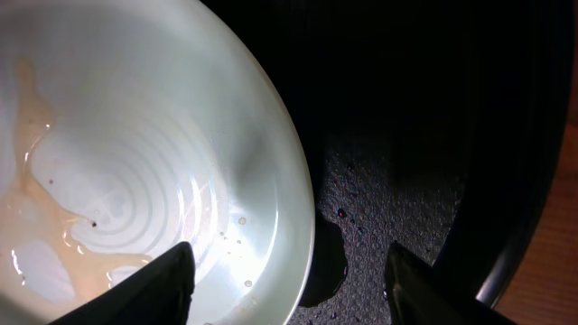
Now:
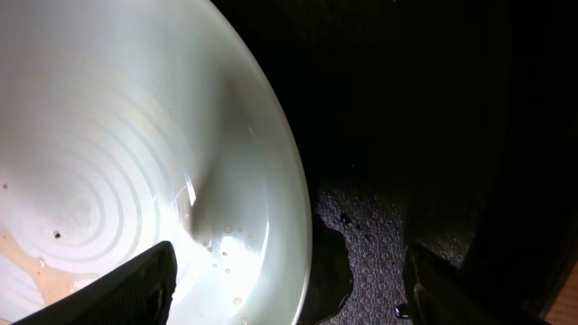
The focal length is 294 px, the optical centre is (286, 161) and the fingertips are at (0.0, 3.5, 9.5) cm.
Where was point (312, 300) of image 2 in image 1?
[311, 286]
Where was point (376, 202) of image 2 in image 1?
[368, 200]
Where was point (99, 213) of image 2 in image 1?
[132, 206]
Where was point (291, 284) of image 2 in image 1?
[294, 276]
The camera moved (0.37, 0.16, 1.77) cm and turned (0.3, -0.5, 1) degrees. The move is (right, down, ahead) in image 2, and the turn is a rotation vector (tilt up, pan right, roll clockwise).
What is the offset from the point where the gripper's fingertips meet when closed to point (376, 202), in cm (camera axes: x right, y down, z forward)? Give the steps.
Same point in image 1: (368, 200)
Lens distortion: small
Without the rotation = (368, 200) rotated by (-0.3, 0.5, -1) degrees = (372, 200)
Parallax in x = 372 − 376 = -4 px, too small to triangulate
Depth by eye ≈ 9.4 cm
Right of the camera = (x − centre x) × depth ÷ focal length = (376 − 286) × 9.4 ÷ 294 = 2.9 cm
Down from the camera = (y − centre y) × depth ÷ focal length = (202 − 161) × 9.4 ÷ 294 = 1.3 cm
From the fingertips = (right, down, depth) − fingertips = (2.9, 1.3, 9.4) − (0.0, 3.5, 9.5) = (2.9, -2.2, -0.1) cm
Would the fingertips close on that exact spot? no
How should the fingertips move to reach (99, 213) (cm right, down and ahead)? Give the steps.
Same point in image 1: (132, 206)
Lens distortion: small
Without the rotation = (132, 206) rotated by (-0.3, 0.5, -1) degrees = (136, 210)
Parallax in x = 136 − 99 = 37 px
Pixels from centre = 136 − 286 = -150 px
Depth = (focal length × move right − pixels from centre × move ahead) ÷ parallax = (294 × 0.37 − (-150) × 1.77) ÷ 37 = (108.78 − (-265.5)) ÷ 37 = 374.28 ÷ 37 = 10.1 cm
Right of the camera = (x − centre x) × depth ÷ focal length = (99 − 286) × 10.1 ÷ 294 = -6.4 cm
Down from the camera = (y − centre y) × depth ÷ focal length = (213 − 161) × 10.1 ÷ 294 = 1.8 cm
From the fingertips = (right, down, depth) − fingertips = (-6.4, 1.8, 10.1) − (0.0, 3.5, 9.5) = (-6.4, -1.7, 0.6) cm
Would the fingertips close on that exact spot? no
